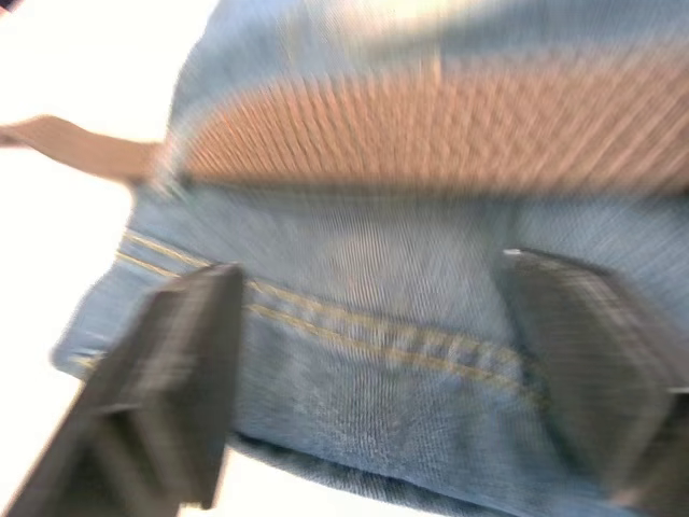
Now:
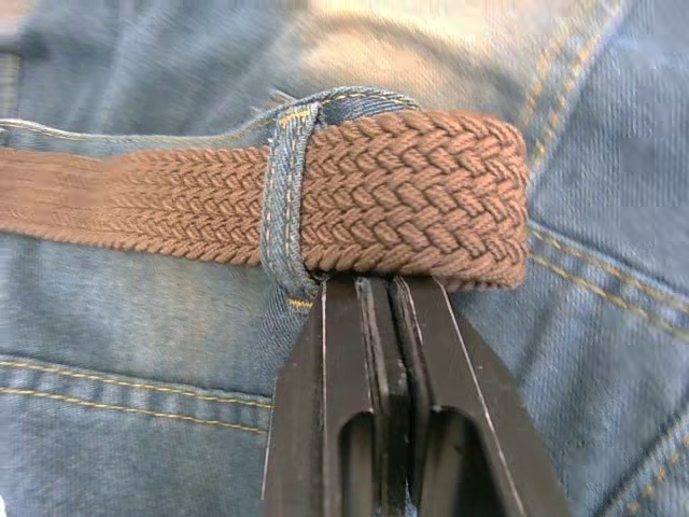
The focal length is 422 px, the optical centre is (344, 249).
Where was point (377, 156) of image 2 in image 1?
moved
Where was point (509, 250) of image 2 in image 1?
moved
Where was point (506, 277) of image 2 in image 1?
moved
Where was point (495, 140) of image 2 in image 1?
moved
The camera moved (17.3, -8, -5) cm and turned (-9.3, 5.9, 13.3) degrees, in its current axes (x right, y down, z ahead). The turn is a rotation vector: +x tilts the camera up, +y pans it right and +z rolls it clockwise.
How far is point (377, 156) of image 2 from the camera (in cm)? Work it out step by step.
Match in image 1: it moved, so can't triangulate
Depth by eye ≈ 7.9 cm
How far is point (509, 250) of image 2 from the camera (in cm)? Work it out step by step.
Match in image 1: it moved, so can't triangulate
Depth by eye ≈ 7.6 cm
